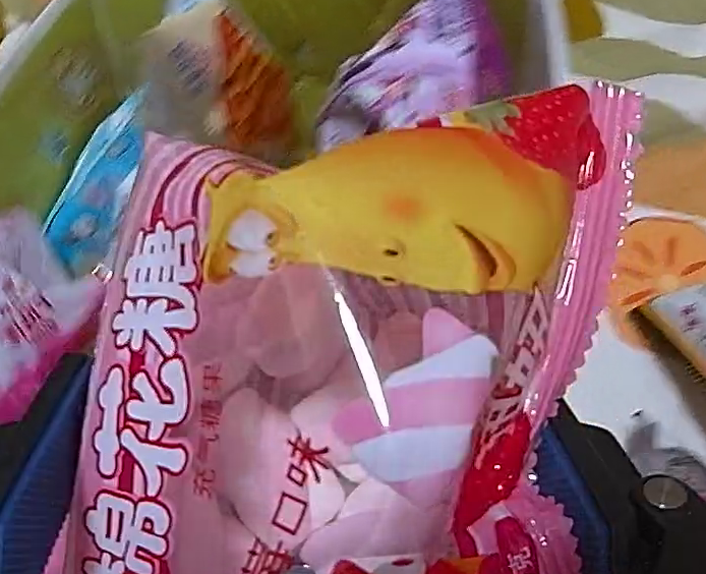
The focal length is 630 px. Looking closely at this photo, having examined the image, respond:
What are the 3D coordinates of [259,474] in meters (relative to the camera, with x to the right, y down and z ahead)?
(-0.012, 0.026, 0.083)

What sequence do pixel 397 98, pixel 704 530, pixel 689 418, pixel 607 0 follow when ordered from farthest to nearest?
pixel 607 0
pixel 689 418
pixel 397 98
pixel 704 530

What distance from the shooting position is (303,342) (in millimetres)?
81

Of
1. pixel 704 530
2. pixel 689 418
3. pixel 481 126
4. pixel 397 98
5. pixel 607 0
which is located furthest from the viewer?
pixel 607 0

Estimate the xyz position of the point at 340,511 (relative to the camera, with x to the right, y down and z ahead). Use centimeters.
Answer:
(-0.1, 3.1, 8.1)

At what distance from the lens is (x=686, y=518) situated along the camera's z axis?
70 millimetres

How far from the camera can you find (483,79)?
0.663 feet

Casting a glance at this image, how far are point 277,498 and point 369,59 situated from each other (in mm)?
173

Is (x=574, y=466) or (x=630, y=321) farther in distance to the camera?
(x=630, y=321)

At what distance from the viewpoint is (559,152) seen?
0.088 m

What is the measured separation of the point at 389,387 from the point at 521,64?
205 mm

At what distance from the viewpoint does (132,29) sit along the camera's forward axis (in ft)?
0.980

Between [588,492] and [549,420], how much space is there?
16 mm

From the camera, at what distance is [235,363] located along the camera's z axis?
8.3 cm

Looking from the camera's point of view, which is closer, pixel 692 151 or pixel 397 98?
pixel 397 98

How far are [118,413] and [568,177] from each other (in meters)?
0.074

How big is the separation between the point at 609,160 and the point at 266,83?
0.572 feet

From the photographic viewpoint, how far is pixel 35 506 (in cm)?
7.5

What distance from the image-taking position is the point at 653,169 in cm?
52.9

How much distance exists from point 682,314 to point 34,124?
1.062 feet

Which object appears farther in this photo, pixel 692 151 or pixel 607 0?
pixel 607 0

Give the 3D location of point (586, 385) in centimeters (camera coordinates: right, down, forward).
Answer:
(10.8, 4.7, 27.4)

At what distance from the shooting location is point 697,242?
300mm
